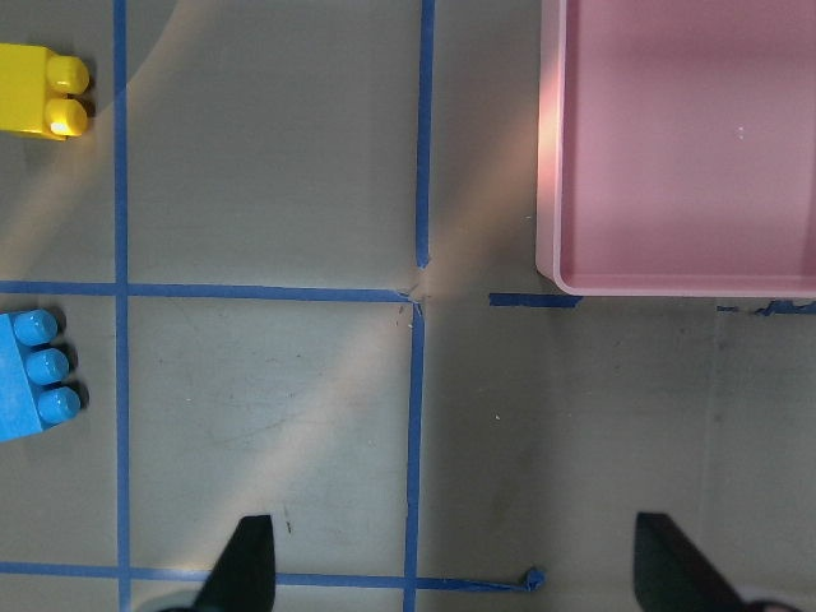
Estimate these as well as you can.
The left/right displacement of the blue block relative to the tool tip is 304 mm left.
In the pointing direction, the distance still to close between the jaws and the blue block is 287 mm.
